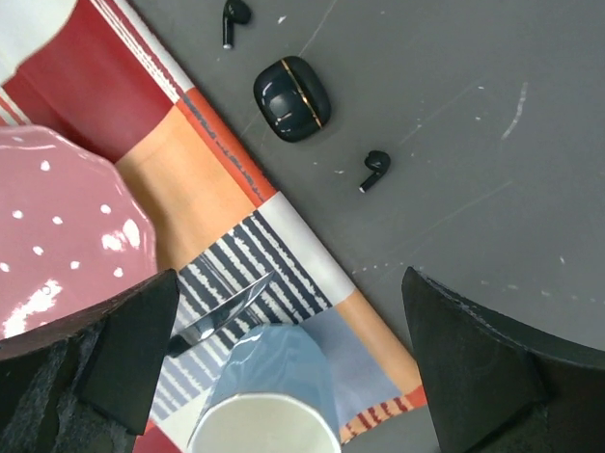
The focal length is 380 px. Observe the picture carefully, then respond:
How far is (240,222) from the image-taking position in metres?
0.283

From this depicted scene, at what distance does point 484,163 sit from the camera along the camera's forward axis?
28.0 cm

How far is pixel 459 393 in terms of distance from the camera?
100 mm

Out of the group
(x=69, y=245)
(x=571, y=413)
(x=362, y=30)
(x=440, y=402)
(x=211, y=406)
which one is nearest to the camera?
(x=571, y=413)

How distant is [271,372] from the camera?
0.211 m

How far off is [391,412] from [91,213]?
0.918ft

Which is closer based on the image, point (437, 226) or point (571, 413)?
point (571, 413)

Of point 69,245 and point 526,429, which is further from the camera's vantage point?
point 69,245

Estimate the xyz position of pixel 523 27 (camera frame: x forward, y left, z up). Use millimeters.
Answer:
(262, -153, 138)

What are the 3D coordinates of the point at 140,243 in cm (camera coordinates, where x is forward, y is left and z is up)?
(27.8, 12.0, -1.3)

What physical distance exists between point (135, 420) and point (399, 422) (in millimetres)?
274

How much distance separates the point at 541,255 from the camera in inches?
11.55

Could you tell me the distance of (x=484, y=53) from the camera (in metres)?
0.265

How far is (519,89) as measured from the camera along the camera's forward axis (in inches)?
10.61

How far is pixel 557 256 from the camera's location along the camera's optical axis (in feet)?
0.963

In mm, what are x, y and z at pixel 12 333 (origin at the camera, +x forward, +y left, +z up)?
(298, 234, -87)

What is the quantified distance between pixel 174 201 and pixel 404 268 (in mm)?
184

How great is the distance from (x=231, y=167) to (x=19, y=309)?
0.677 feet

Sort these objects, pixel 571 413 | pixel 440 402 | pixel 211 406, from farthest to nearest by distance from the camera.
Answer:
pixel 211 406 → pixel 440 402 → pixel 571 413

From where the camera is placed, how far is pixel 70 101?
269mm

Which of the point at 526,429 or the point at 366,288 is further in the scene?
the point at 366,288

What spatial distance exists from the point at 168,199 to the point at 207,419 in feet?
0.521

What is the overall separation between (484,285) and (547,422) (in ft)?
0.833
